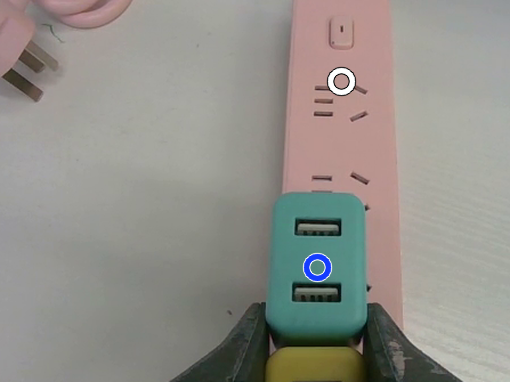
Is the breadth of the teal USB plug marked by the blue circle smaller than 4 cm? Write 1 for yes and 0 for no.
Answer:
1
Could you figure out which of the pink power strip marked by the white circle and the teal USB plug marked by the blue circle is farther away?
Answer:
pink power strip
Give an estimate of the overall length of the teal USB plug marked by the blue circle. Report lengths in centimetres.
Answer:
4.0
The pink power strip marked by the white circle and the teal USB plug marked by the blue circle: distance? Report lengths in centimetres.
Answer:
10.7
